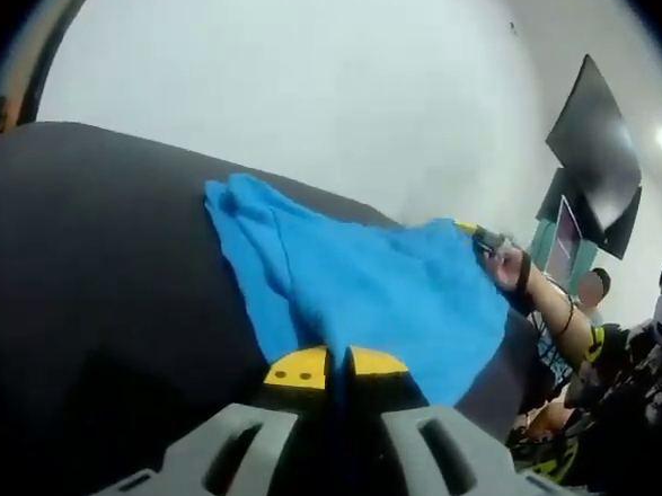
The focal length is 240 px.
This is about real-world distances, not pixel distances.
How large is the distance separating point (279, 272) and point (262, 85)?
55.5 centimetres

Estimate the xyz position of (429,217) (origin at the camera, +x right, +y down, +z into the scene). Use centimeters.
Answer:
(48.0, -15.0, 109.6)

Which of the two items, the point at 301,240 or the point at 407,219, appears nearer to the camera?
the point at 301,240

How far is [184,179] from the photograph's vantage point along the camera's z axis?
10.82 inches

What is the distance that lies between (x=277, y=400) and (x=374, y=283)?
144mm

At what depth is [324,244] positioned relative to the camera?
0.762 feet

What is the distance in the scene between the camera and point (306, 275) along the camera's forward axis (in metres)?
0.17

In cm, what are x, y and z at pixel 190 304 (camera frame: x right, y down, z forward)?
(-7.5, 3.1, 10.9)

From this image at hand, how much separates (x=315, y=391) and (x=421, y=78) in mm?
944

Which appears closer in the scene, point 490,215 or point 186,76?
point 186,76

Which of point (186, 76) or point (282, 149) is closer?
point (186, 76)

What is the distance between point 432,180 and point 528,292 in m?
0.74

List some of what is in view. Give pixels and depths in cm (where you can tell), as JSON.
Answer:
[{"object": "white wall", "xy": [311, 71], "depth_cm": 51.8}, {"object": "dark table", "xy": [97, 273]}, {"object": "person", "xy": [594, 295]}, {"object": "blue cloth", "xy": [355, 290], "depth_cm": 18.0}]

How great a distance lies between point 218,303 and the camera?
123 millimetres

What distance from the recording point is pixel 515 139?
1.15m

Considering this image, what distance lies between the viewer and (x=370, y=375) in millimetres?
82

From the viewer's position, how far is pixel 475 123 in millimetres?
905

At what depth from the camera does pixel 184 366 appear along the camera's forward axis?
78mm
